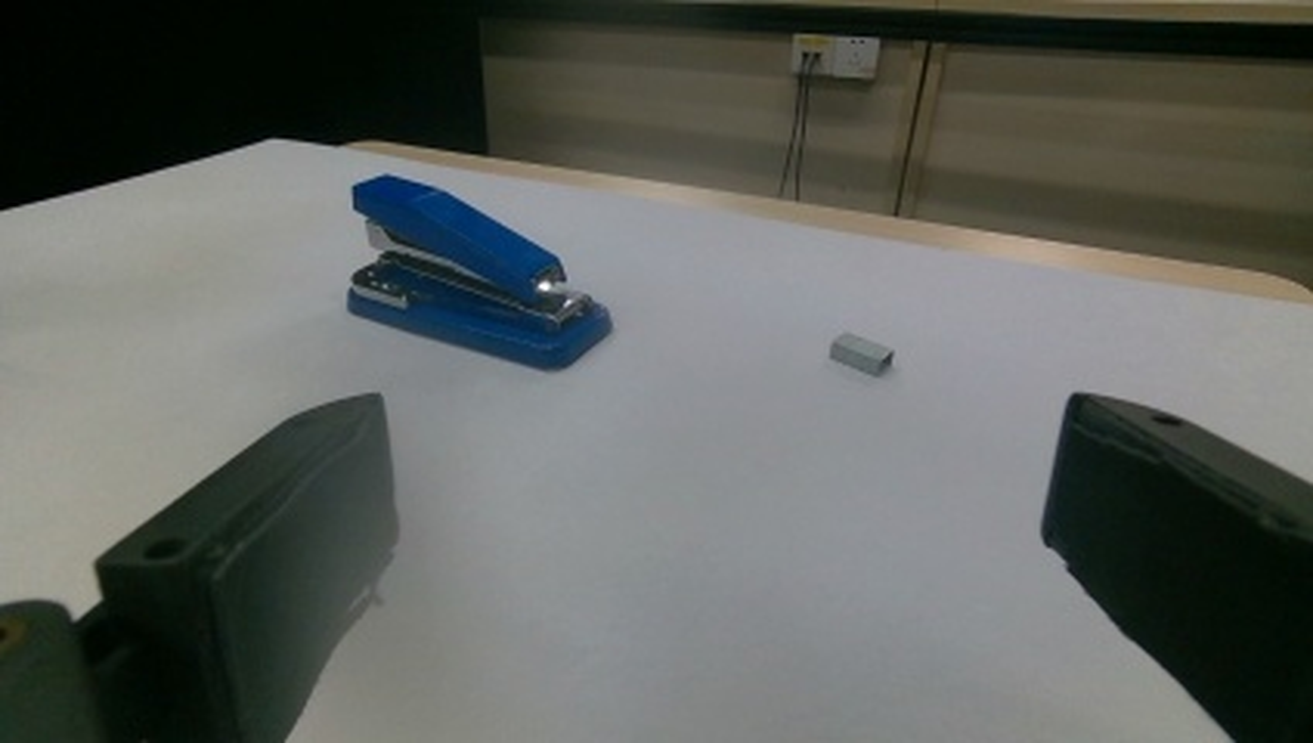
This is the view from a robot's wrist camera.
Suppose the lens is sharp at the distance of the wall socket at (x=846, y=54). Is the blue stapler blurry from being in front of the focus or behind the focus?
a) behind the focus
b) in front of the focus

b

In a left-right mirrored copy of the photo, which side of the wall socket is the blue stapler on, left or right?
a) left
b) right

b

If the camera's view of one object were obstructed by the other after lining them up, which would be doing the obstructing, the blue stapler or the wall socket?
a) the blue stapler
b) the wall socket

a

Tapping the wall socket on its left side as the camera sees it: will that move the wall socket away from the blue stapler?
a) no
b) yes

b

